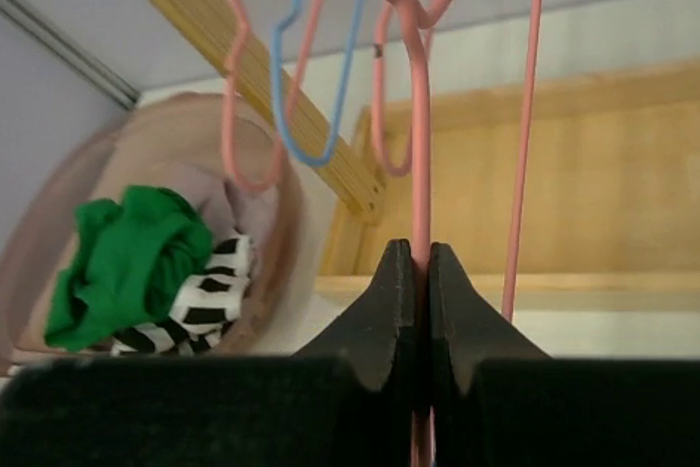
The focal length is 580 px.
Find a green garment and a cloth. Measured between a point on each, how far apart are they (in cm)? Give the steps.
Green garment: at (143, 246), depth: about 58.1 cm
Cloth: at (208, 303), depth: about 54.4 cm
Gap in the image plane: about 9.4 cm
Depth gap = 58.1 - 54.4 = 3.7 cm
Total distance = sqrt(gap in the image plane^2 + depth gap^2) = sqrt(9.4^2 + 3.7^2) = 10.1 cm
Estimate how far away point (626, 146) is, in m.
0.592
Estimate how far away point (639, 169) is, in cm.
57.2
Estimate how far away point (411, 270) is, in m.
0.121
